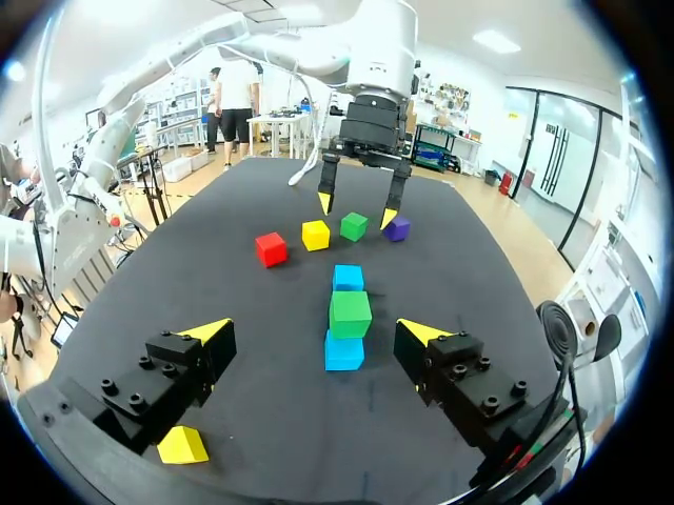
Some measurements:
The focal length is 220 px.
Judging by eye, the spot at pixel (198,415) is 13 cm from the camera.
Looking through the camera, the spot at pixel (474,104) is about 301 cm away.
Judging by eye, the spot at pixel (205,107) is 352 cm from the camera.
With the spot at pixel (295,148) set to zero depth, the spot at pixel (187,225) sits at -241 cm.
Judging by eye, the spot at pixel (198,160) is 275 cm from the camera.
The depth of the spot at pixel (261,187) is 47 cm.
